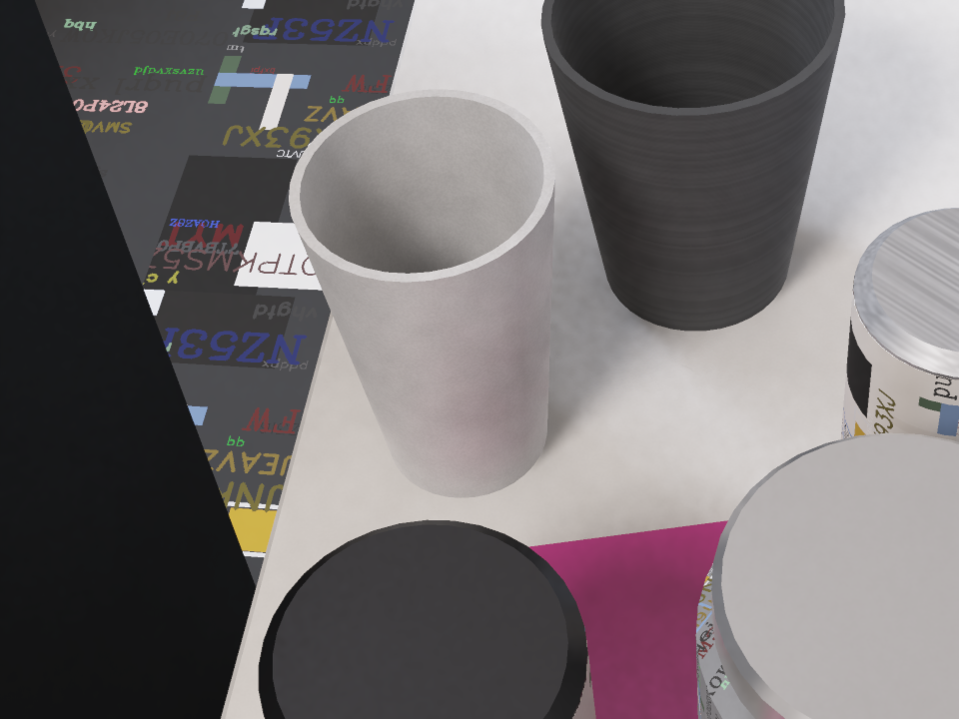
- depth to the point at x=457, y=270: 47.0 centimeters
- the point at x=691, y=618 camera distance: 52.5 centimeters
- more remote of the point at x=154, y=151 and the cup at x=450, y=327: the point at x=154, y=151
- deeper object, the point at x=443, y=74 vs the point at x=420, y=465: the point at x=443, y=74
- range to the point at x=501, y=376: 51.5 centimeters
- the cup at x=450, y=327 to the point at x=443, y=74 dist: 22.4 centimeters
